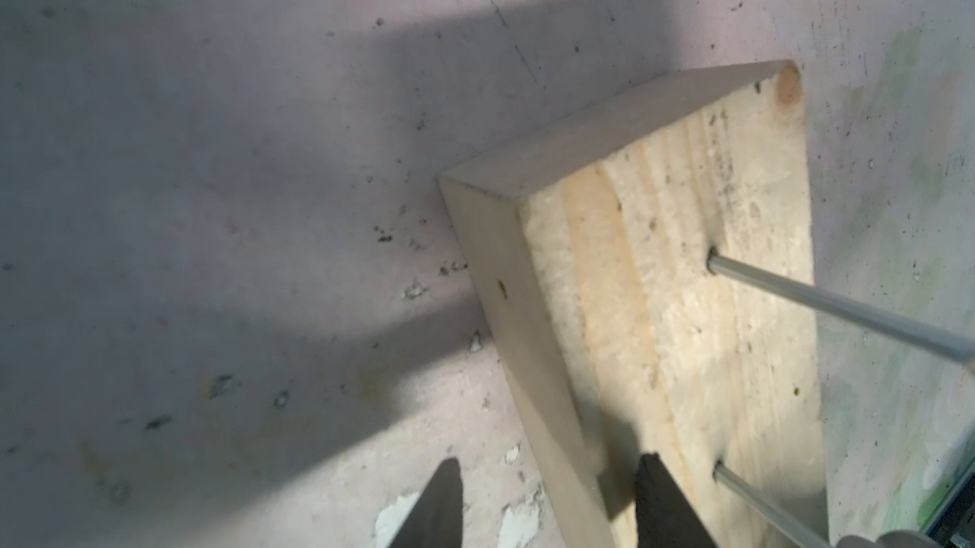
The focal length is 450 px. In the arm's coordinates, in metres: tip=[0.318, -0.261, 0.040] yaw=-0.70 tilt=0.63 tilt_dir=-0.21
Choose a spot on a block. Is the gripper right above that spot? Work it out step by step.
Block: pixel (670, 231)
Spot straight below the gripper: (487, 395)
Offset right in the picture ≈ 0.023 m
Offset up in the picture ≈ 0.046 m
Picture right, in the arm's axes = (cos(yaw), sin(yaw)) = (cos(-0.70), sin(-0.70)) = (0.765, -0.644)
Picture up, in the arm's axes = (-sin(yaw), cos(yaw)) = (0.644, 0.765)
Move = offset right · picture right + offset up · picture up = 0.023 · (0.765, -0.644) + 0.046 · (0.644, 0.765) = (0.047, 0.020) m
Target = tip + move = (0.318, -0.261) + (0.047, 0.020) = (0.365, -0.241) m
Distance to move = √(0.047² + 0.020²) = 0.051 m
Lined up (within 0.02 m)? 0.051 ≥ 0.02, so no
